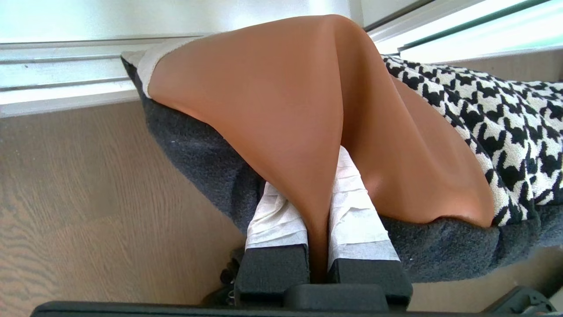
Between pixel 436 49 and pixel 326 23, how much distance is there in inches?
25.05

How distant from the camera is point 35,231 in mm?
533

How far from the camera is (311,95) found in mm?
106

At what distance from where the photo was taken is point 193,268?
672 mm

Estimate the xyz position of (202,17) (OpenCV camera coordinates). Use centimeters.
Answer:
(-14.5, -26.1, 51.1)

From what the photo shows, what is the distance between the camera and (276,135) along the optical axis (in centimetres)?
10.4

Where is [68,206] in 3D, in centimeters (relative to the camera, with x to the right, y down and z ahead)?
(-42.1, 8.5, 55.5)

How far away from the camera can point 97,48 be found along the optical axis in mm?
478

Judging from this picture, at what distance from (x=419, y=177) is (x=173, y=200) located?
0.616m

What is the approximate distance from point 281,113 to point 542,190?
0.192 m

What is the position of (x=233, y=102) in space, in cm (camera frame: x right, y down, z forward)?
(-1.9, -2.3, 11.2)

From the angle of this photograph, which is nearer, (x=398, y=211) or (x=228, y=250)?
(x=398, y=211)

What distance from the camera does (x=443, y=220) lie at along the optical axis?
12.7 centimetres

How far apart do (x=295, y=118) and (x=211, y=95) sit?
0.037m

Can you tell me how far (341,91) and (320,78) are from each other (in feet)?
0.055

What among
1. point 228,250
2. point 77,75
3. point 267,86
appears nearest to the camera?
point 267,86

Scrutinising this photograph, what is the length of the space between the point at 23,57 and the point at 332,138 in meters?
0.584

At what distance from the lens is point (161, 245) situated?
63.7 centimetres

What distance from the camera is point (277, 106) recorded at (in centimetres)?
10.8

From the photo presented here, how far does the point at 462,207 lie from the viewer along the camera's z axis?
0.128 m

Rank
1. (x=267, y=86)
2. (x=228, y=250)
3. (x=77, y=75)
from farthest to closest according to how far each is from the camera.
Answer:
(x=228, y=250) → (x=77, y=75) → (x=267, y=86)

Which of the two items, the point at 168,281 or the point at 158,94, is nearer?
the point at 158,94

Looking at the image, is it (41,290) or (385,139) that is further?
(41,290)
